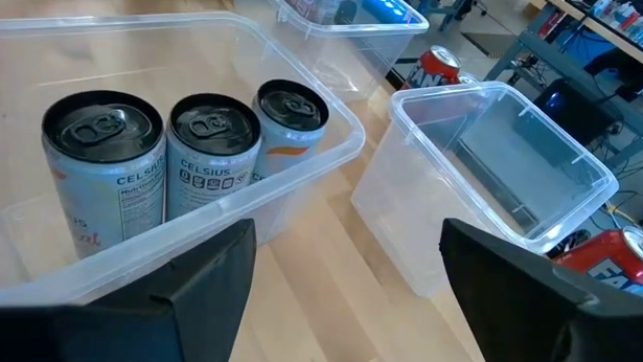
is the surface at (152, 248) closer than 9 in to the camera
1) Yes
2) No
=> 1) Yes
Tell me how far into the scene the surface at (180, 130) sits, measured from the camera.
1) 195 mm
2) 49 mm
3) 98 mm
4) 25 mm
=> 1) 195 mm
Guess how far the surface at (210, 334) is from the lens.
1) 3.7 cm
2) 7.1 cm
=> 2) 7.1 cm
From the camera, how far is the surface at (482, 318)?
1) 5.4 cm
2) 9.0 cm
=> 2) 9.0 cm
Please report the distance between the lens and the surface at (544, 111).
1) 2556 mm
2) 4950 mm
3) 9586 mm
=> 1) 2556 mm
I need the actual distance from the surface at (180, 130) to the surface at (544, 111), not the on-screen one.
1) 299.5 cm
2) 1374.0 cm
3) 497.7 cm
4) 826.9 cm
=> 1) 299.5 cm
